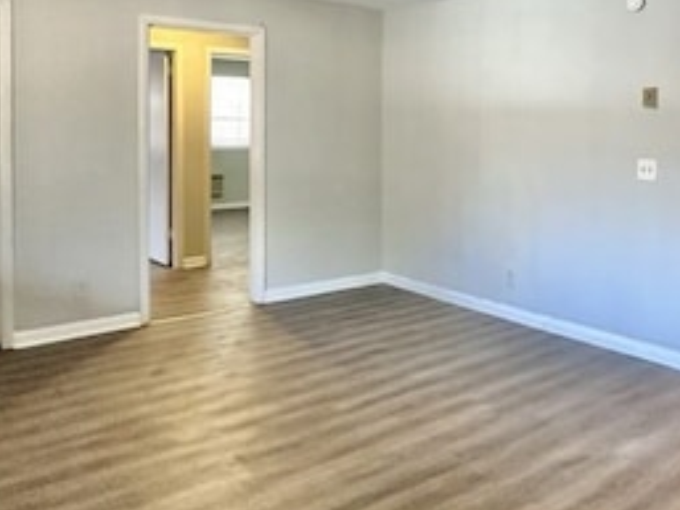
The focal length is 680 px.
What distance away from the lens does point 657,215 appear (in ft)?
12.6

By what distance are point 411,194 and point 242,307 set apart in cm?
162

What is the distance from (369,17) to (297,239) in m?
2.04

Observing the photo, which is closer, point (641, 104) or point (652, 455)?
point (652, 455)

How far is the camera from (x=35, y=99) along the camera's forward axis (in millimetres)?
4713

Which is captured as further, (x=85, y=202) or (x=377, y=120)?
(x=377, y=120)

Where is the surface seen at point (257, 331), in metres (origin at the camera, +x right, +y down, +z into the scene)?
(-0.49, 0.46, 5.03)

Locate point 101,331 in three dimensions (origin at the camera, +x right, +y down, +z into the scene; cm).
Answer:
(-150, 43, 515)

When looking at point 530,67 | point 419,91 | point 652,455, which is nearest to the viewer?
point 652,455

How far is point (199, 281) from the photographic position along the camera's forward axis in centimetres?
662

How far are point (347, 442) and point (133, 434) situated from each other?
98cm

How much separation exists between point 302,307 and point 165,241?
7.64 feet

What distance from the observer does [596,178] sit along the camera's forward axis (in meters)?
4.19

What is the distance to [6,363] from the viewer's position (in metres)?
4.66

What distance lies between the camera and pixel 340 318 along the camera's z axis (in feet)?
17.3

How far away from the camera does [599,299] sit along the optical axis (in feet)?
14.2

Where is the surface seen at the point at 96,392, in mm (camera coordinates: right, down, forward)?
(-1188, 645, 4081)

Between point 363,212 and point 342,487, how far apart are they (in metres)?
3.52

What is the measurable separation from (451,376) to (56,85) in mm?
3135

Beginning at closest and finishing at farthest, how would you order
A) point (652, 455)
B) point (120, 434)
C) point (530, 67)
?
point (652, 455) < point (120, 434) < point (530, 67)

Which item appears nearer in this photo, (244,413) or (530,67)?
(244,413)

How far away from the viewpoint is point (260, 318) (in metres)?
5.36

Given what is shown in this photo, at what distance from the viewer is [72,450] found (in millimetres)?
3425
